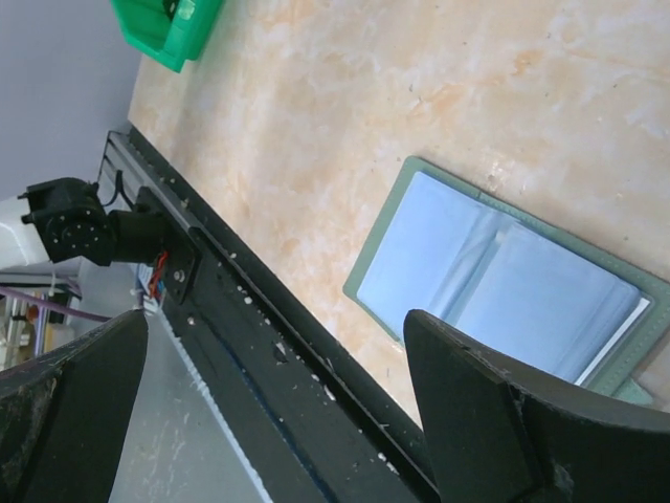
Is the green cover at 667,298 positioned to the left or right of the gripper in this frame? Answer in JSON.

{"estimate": "right"}

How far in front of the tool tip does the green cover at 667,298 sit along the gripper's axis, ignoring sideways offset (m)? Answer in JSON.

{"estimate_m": 0.024}

